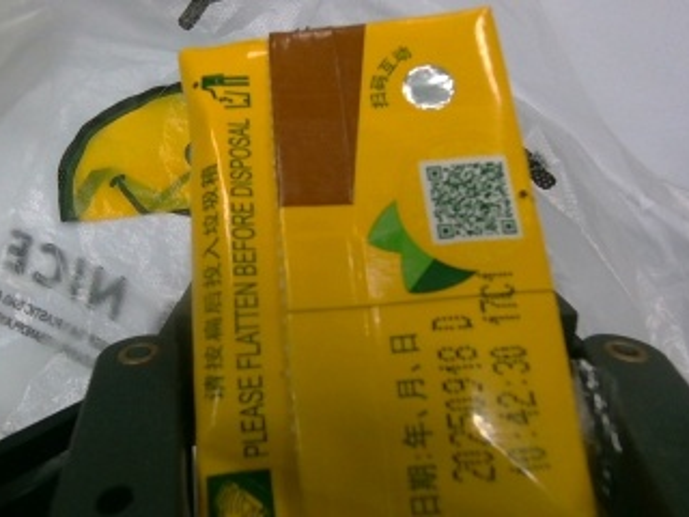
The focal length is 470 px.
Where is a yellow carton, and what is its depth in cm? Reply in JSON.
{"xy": [384, 395], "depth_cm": 6.2}
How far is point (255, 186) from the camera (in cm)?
6.9
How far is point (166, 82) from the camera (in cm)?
17.8
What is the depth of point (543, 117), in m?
0.160
